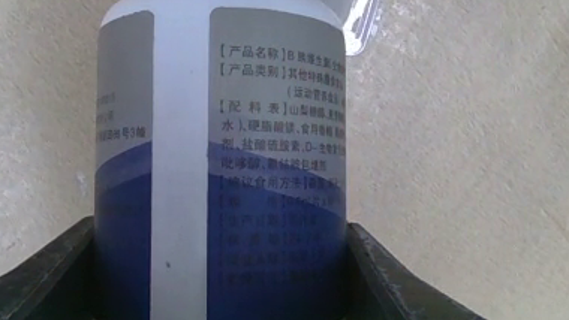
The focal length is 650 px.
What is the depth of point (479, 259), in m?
0.21
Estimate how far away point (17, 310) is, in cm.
9.0
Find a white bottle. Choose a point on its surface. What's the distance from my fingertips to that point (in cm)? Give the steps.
Where the fingertips would meet: pixel (224, 232), depth: about 14.8 cm
White bottle: pixel (219, 175), depth: about 11.0 cm
Ahead = object depth - fingertip depth = 11.0 - 14.8 = -3.8 cm
Right of the fingertips: about 0.1 cm
Down from the fingertips: about -1.6 cm
Distance = sqrt(ahead^2 + right^2 + down^2) = sqrt((-3.8)^2 + 0.1^2 + (-1.6)^2) = 4.1 cm
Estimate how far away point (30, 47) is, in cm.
16.8
